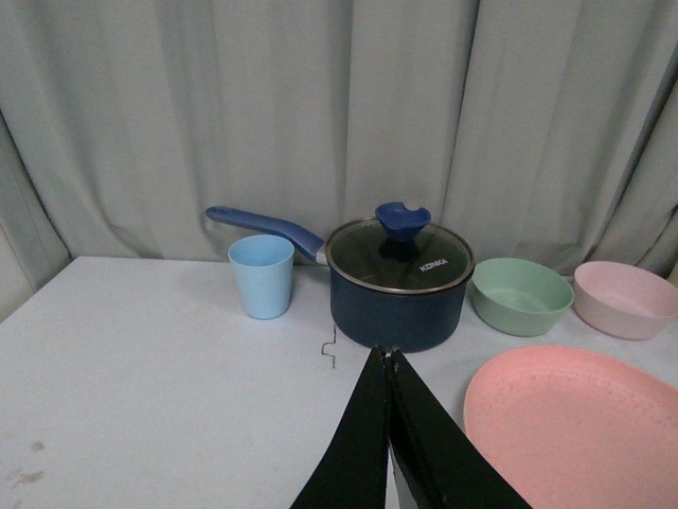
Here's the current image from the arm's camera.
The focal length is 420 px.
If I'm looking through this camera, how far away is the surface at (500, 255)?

The camera is 589 mm from the surface at (500, 255).

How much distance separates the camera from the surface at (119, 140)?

Roughly 518 mm from the viewpoint.

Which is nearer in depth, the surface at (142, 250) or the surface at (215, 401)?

The surface at (215, 401) is closest.

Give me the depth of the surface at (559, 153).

The surface at (559, 153) sits about 509 mm away.

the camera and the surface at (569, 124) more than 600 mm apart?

no

